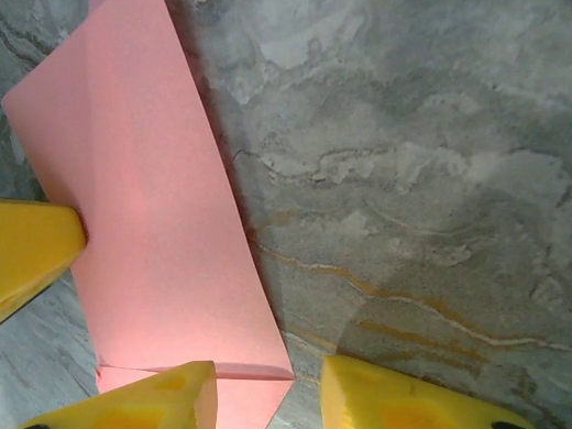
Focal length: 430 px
is the point at <254, 147> behind the point at <100, 56> depth-wise
no
Q: distance between the point at <100, 56> and the point at <207, 213>?
2.0 in
Tell me the distance from the camera to the point at <521, 418>.
2.7 in
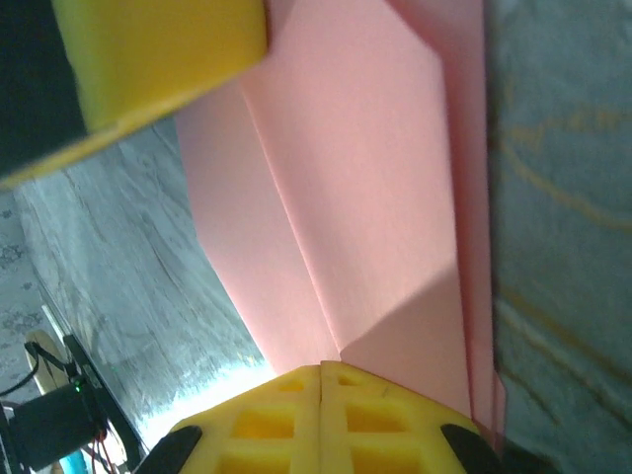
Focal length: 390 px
is the point at <125, 112> behind the point at <53, 328> depth-wise
no
Q: distance between the point at <125, 112> and the point at <415, 217>?
2.0 in
Tell me the distance from the camera to the point at <415, 217>.
2.6 in
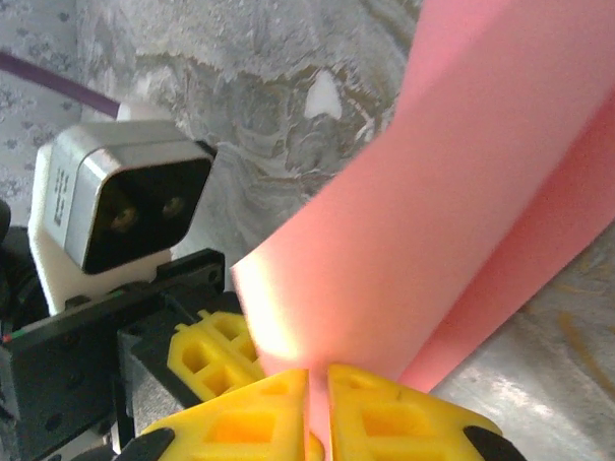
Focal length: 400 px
is the point at <356, 369> behind the point at <281, 201> depth-wise
no
Q: distance between the point at <507, 394> and the point at <128, 40>?
15.0 in
Tell me the distance from the camera to the point at <507, 394>.
3.9 in
